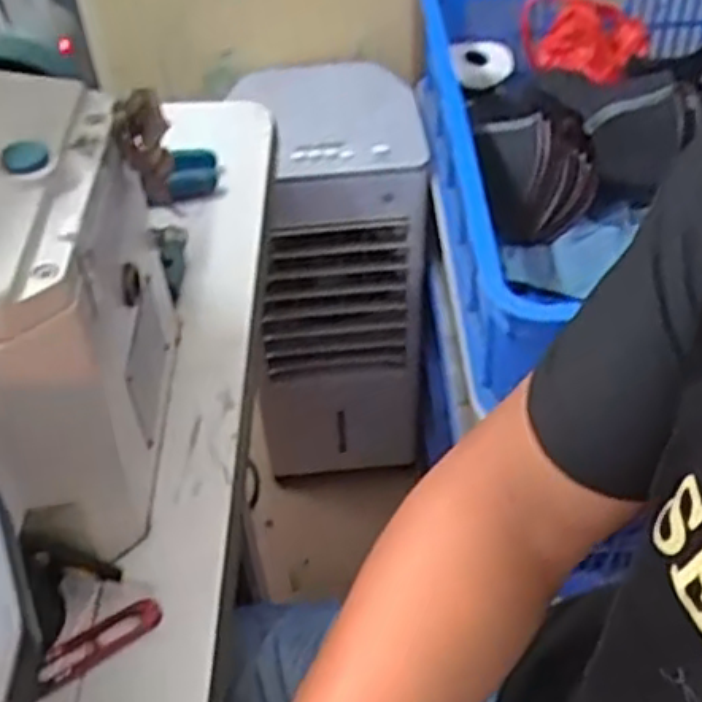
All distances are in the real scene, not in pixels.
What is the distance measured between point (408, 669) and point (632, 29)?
2.922 feet

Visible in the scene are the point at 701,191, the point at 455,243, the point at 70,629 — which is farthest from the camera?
the point at 455,243

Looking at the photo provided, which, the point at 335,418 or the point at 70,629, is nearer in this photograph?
the point at 70,629

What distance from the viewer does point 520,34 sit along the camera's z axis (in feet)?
3.620

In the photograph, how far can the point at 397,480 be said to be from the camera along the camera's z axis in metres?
1.394

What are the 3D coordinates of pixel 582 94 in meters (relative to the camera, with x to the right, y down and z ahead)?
(0.256, -0.284, 1.029)

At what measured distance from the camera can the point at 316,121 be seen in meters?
0.991

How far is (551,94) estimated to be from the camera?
41.33 inches

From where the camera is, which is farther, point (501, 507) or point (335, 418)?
point (335, 418)

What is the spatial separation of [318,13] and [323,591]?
0.761 meters

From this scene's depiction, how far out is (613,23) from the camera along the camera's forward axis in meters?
1.055

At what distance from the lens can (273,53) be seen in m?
1.079

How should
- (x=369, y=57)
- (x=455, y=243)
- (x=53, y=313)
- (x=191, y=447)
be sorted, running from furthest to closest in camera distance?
(x=369, y=57)
(x=455, y=243)
(x=191, y=447)
(x=53, y=313)

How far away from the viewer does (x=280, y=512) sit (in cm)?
131.5

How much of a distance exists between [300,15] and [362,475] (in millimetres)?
663

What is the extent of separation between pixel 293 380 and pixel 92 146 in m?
0.718

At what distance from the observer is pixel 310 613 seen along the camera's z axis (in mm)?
619

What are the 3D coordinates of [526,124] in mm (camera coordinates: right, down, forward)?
(171, -221, 906)

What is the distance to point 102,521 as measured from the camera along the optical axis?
54.0 cm

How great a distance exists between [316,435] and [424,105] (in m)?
0.472

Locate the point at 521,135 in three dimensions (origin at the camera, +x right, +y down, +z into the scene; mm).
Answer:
(167, -210, 908)

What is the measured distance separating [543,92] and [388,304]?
305mm

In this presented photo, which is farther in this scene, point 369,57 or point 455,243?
point 369,57
